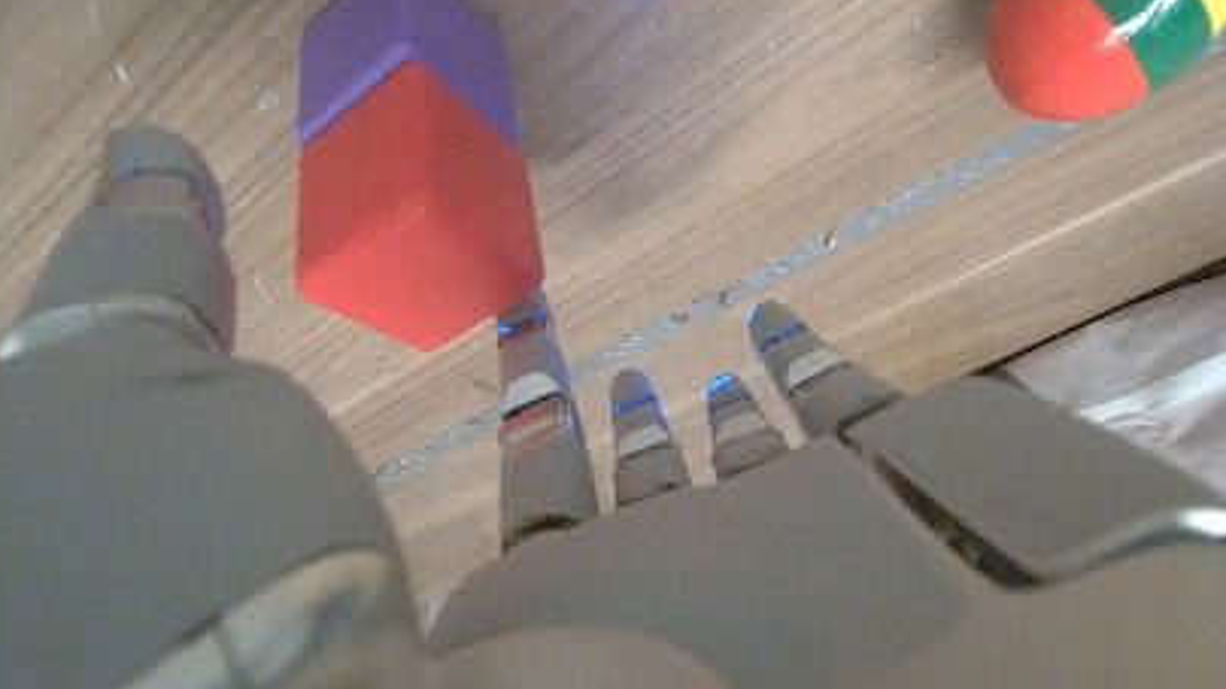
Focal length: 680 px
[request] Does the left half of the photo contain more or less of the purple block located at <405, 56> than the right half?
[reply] more
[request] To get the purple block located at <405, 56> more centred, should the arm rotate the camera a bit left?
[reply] yes
